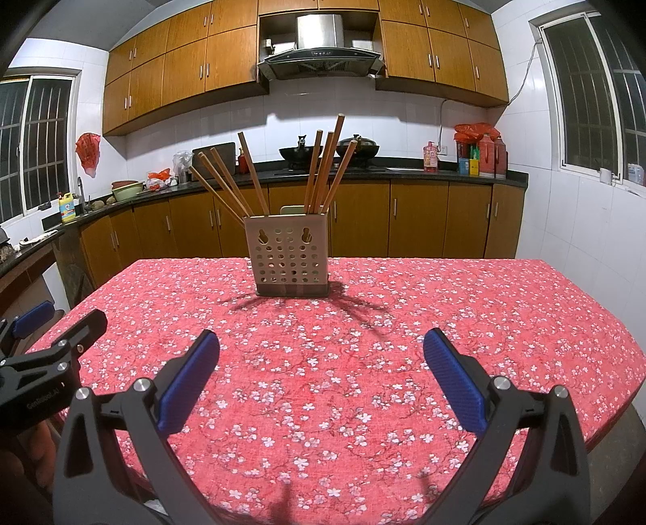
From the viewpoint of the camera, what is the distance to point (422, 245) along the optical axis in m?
1.60

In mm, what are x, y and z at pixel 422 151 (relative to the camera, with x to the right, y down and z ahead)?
(864, -963, 1863)

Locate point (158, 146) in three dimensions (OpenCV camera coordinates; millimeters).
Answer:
(-1587, -1133, 1820)

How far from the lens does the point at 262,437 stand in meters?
0.19

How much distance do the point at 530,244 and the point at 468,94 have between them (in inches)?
51.26

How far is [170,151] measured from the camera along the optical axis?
1849 millimetres

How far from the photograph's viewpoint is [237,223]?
1547mm

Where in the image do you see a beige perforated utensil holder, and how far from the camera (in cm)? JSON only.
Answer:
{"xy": [289, 259], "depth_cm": 39.6}

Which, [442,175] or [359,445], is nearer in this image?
[359,445]

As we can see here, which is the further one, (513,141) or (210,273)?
(513,141)

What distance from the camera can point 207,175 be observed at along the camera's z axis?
188.4 cm

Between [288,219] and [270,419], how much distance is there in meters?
0.27

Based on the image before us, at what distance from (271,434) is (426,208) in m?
1.59

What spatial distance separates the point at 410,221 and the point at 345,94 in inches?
46.71

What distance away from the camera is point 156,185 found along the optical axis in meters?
1.80

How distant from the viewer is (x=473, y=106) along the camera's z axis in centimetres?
164.9

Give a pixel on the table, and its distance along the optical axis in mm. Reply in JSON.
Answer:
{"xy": [485, 323], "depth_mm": 315}

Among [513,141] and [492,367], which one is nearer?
[492,367]

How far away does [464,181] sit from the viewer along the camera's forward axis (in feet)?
4.66
